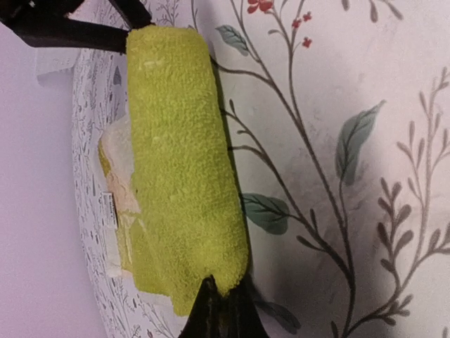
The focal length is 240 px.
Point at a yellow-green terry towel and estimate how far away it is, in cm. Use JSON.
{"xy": [188, 236], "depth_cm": 8.1}
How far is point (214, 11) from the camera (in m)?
0.11
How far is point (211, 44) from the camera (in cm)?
10.9
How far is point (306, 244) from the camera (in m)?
0.08
